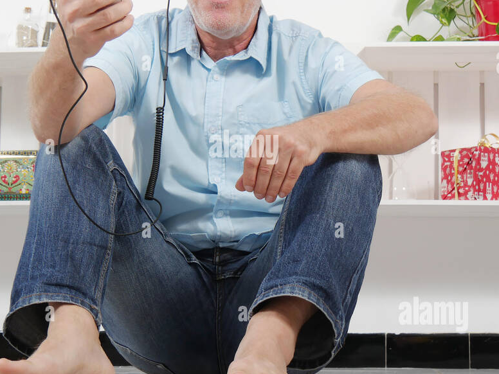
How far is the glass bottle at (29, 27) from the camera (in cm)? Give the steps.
Edges: (26, 6), (27, 47)
Real span ≈ 10.3 cm
Span in the image = √((27 - 26)² + (47 - 6)²) = 41 px
Focal length ≈ 750 px
Depth = focal length × real span / span in the image = 750 × 10.3 / 41 = 188.4 cm
